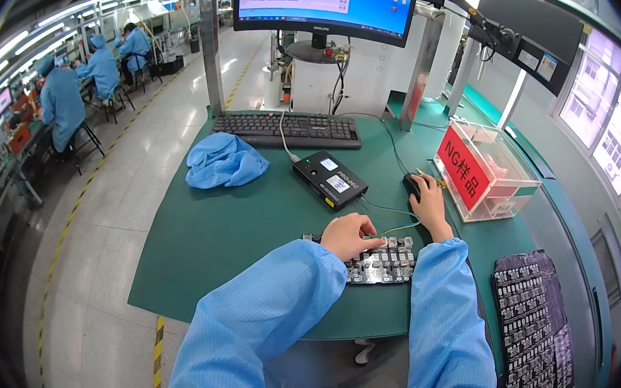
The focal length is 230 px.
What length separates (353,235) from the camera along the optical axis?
38.8cm

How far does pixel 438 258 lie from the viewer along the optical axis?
14.76 inches

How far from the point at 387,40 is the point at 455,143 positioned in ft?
1.090

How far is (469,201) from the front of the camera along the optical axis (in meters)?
0.491

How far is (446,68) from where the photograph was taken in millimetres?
754

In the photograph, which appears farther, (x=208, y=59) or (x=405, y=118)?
(x=405, y=118)

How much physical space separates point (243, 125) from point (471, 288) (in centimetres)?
67.7

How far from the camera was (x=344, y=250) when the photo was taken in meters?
0.378

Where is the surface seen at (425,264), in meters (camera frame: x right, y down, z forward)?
(0.212, 0.130, 0.373)

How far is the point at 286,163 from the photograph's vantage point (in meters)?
0.554

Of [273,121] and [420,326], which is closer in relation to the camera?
[420,326]

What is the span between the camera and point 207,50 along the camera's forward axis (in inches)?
20.09

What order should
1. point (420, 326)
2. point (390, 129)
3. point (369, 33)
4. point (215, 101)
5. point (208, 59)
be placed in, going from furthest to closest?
point (390, 129) > point (215, 101) > point (208, 59) > point (369, 33) > point (420, 326)

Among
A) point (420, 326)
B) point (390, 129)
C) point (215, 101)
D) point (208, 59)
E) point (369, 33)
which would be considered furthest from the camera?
point (390, 129)

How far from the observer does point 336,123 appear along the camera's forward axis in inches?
26.05

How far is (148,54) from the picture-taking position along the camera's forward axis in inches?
73.73

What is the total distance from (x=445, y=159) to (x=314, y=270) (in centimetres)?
52.3

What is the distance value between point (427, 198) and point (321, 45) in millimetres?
467

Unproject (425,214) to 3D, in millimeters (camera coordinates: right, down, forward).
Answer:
(248, 45, 452)

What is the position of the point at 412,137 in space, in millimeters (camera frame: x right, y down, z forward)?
(340, -189, 702)

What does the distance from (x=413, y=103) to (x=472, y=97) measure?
0.897 meters

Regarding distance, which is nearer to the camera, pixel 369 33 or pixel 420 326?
pixel 420 326

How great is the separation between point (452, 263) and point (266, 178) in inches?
17.13
